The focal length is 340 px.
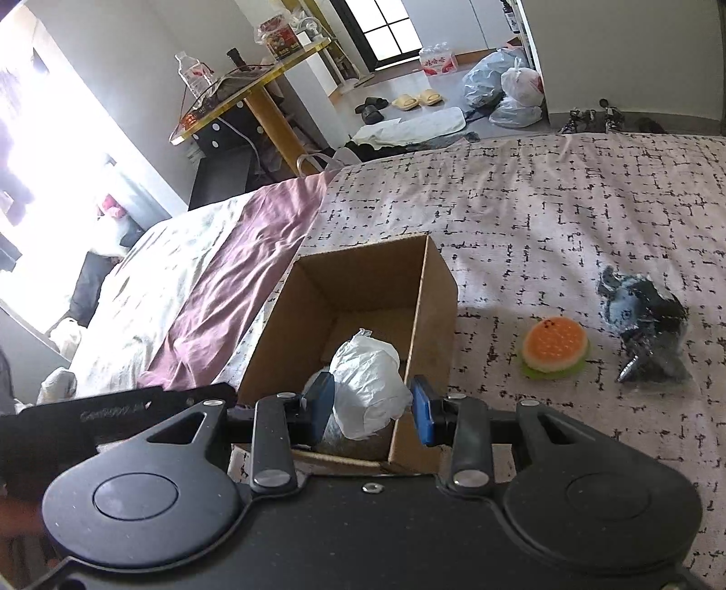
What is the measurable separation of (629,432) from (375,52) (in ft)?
10.97

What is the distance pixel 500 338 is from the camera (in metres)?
0.30

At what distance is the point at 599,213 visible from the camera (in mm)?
331

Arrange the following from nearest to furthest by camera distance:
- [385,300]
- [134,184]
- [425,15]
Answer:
1. [385,300]
2. [134,184]
3. [425,15]

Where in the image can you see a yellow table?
(254,91)

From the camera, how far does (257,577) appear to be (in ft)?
0.11

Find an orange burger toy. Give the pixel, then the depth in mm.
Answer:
(555, 346), 238 mm

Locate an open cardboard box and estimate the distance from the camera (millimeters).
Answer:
(436, 291), 270 millimeters

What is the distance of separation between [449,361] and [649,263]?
0.796 ft

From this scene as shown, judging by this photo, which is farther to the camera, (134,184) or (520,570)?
(134,184)

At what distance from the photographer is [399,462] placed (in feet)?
0.59

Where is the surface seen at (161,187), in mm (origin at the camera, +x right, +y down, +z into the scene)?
(-1039, -552, 1360)

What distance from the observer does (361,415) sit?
0.411ft

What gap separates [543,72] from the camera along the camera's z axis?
990 millimetres

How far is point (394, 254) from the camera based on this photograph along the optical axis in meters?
0.31

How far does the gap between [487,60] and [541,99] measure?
0.35m

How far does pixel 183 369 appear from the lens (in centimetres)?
49.0

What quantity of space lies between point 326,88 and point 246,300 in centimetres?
259.5

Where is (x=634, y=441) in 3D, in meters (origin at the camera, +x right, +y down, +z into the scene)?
(0.201, 0.109, 0.185)

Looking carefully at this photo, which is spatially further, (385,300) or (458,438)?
(385,300)
